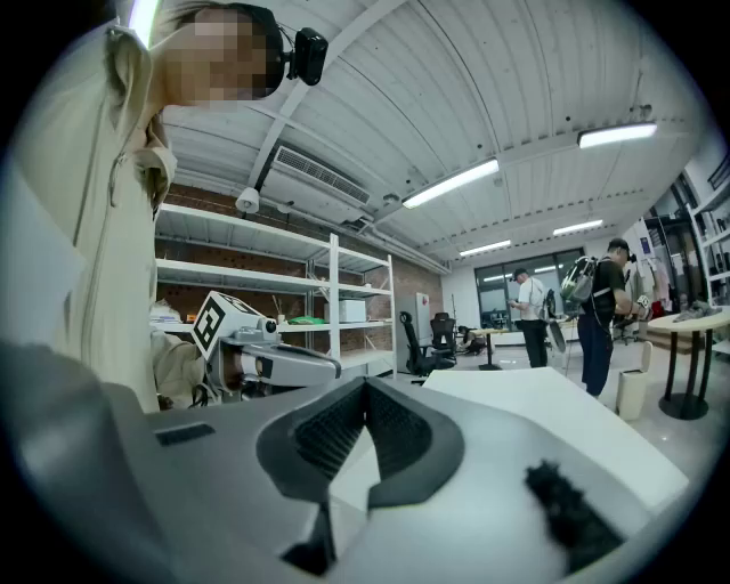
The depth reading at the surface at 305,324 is 5.2 ft.
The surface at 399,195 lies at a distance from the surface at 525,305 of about 7.6 ft.
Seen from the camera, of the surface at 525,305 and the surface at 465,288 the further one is the surface at 465,288.
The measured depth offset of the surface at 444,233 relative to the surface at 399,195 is 4.2 ft.
